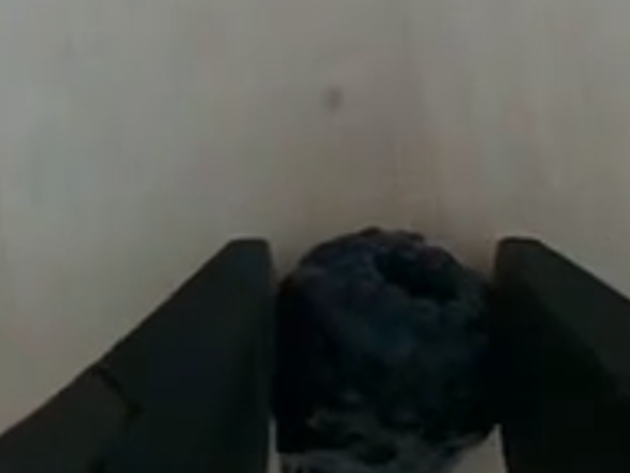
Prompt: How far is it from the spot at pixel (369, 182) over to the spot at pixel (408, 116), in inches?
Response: Close to 0.3 inches.

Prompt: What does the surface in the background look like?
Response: It is a plain, pale beige-grey surface with a small darker spot on it.

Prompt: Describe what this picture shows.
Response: A blurry close-up shows a dark, roundish, rough-looking object that resembles a berry between two black gripper fingers, in front of a pale surface.

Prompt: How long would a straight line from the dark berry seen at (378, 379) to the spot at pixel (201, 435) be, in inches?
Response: ~1.2 inches

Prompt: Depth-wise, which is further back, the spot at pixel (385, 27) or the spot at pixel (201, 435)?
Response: The spot at pixel (385, 27), by depth.

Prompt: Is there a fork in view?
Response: No, there is no fork in view.

